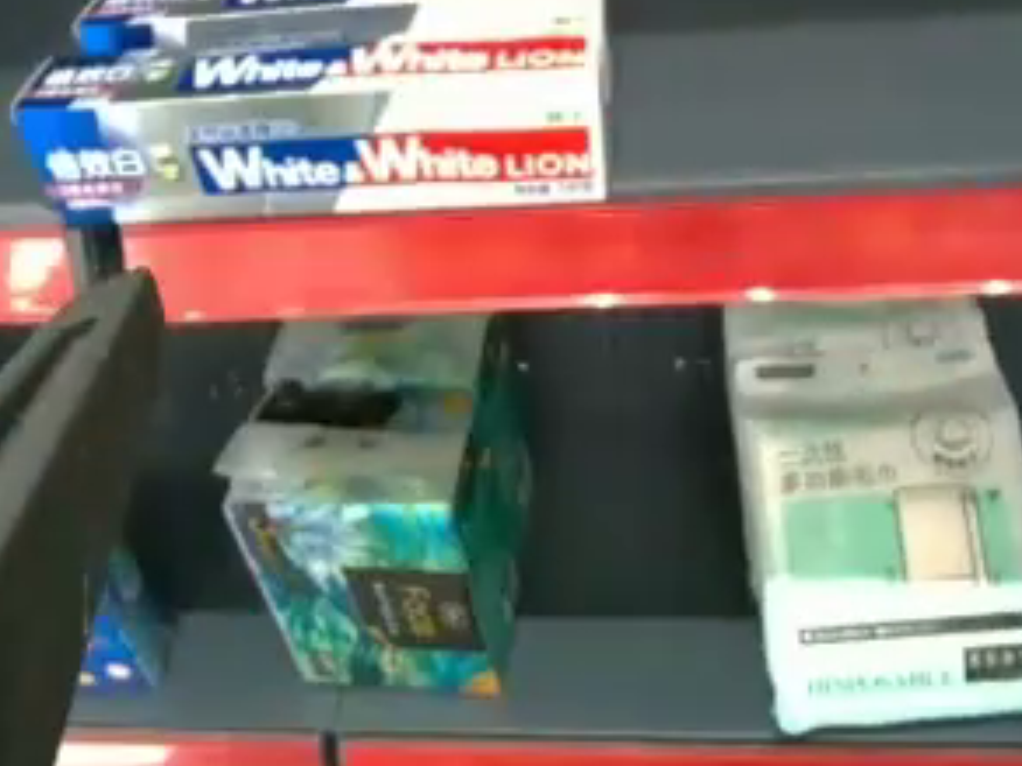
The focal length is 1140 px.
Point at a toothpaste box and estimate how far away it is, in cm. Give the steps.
Location: (400, 124)
Edges: (27, 141), (600, 116)
Apparent size = √((600 − 27)² + (141 − 116)²) = 574 px
Actual size ≈ 21.8 cm
Depth = focal length × actual size ÷ apparent size = 1140 × 21.8 ÷ 574 = 43.3 cm
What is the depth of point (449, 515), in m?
0.608
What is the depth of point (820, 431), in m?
0.722
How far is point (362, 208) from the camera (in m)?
0.437
